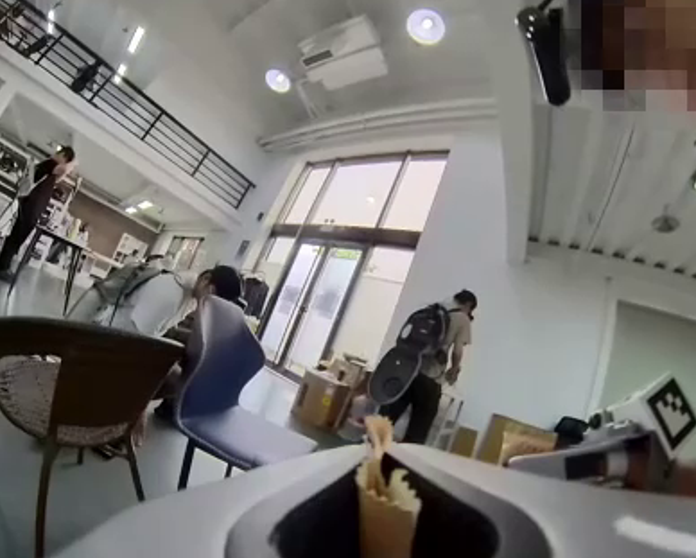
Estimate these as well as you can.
Depth comparison of pixel (596, 275) and pixel (235, 81): the farther is pixel (235, 81).
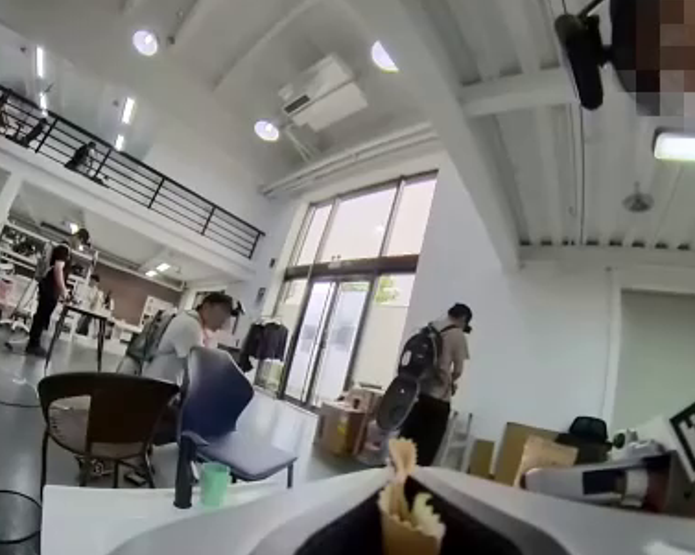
Depth comparison of pixel (522, 216) and the cup @ (216, 485): the farther is pixel (522, 216).
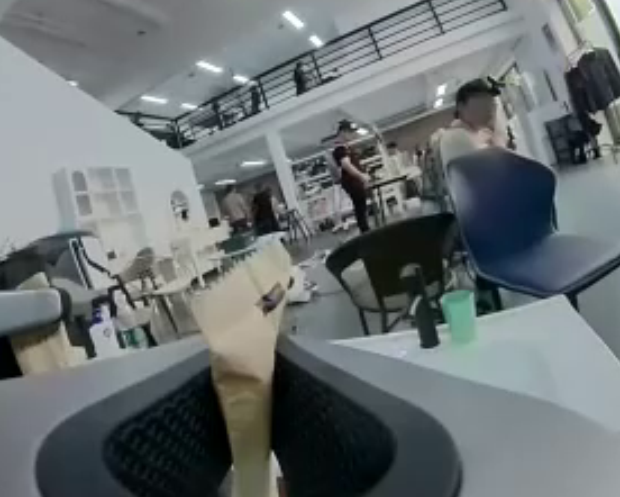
Depth comparison of pixel (102, 187) and the cup @ (457, 315): the farther is pixel (102, 187).
